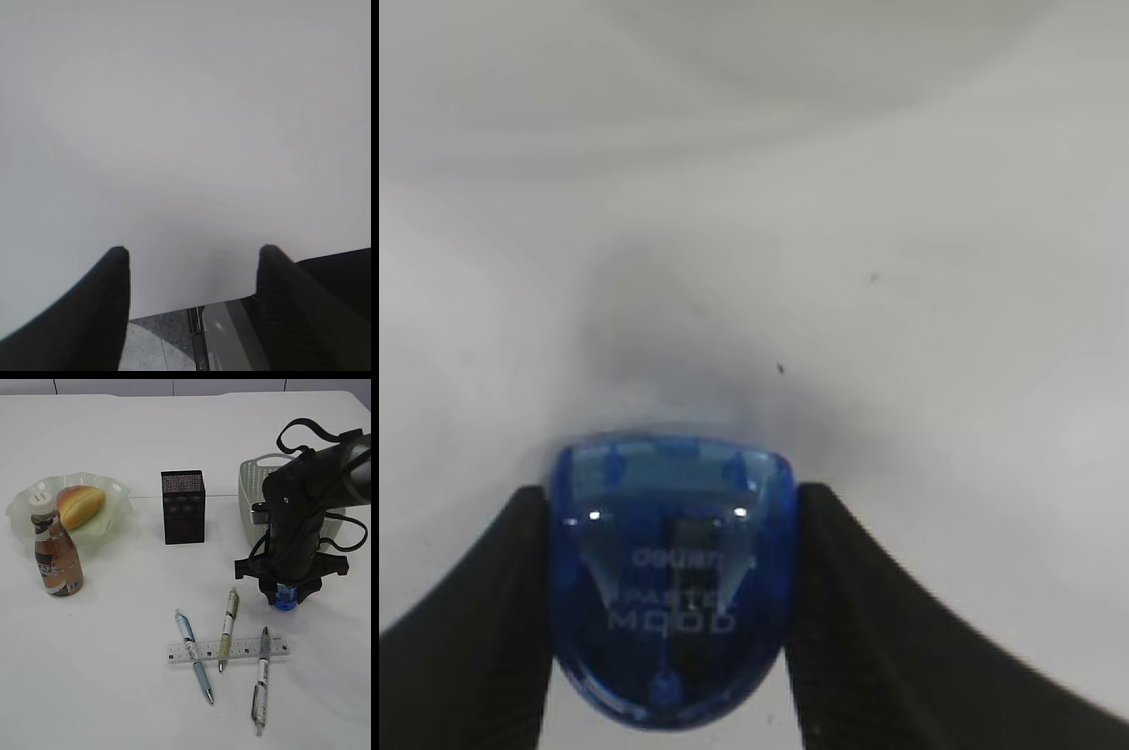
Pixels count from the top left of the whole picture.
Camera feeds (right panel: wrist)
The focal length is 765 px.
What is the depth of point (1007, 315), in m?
0.125
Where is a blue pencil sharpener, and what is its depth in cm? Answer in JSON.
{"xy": [669, 618], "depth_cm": 10.5}
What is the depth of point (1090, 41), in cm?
11.9
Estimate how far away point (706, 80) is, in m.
0.114
